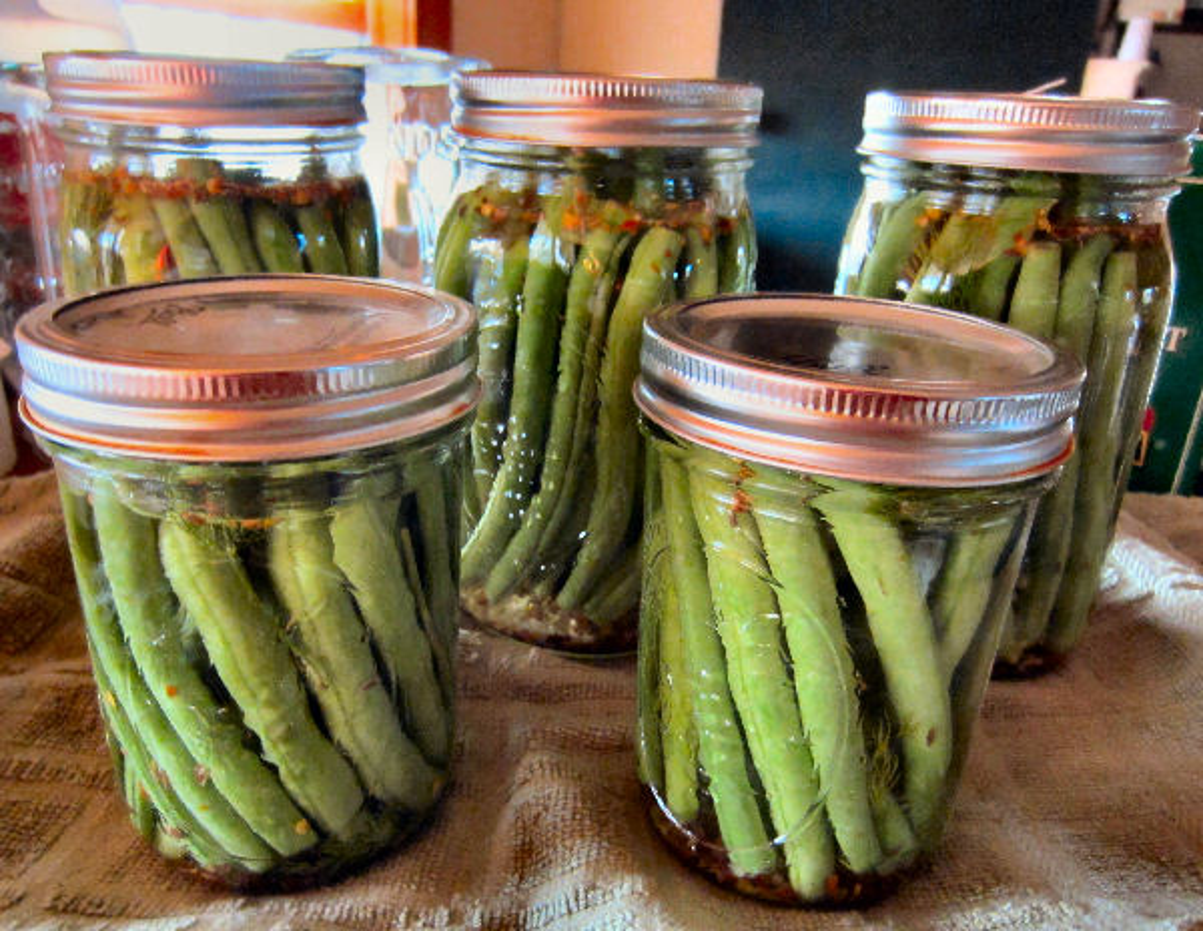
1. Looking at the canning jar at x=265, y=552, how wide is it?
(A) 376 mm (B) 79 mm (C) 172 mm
B
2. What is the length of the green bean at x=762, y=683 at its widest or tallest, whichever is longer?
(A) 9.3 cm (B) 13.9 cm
A
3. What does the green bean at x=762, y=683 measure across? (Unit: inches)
0.5 in
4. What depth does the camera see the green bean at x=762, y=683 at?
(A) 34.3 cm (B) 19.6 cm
A
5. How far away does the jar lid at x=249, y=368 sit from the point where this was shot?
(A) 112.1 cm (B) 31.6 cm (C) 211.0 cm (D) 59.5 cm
B
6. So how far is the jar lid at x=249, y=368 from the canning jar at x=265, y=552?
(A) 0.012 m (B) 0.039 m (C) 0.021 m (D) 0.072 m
B
